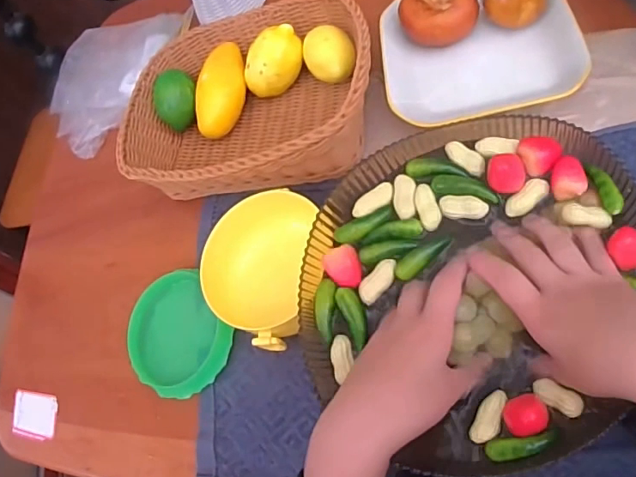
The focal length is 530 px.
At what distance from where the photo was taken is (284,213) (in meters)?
0.486

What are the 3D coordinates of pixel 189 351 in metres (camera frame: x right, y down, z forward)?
(-0.128, 0.113, 0.506)

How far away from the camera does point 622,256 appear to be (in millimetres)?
319

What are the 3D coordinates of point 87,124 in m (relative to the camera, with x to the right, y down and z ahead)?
(-0.330, -0.152, 0.686)

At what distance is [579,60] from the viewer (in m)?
0.425

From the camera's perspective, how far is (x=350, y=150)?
47.6 centimetres

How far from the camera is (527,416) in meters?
0.299

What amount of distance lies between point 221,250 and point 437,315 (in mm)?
218

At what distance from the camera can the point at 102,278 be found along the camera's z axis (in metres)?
0.592

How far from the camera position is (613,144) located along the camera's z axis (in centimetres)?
42.0

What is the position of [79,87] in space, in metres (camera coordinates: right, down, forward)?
(-0.353, -0.210, 0.693)

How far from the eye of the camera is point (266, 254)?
0.473 m

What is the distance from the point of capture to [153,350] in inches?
20.56

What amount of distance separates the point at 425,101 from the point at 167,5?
0.476m
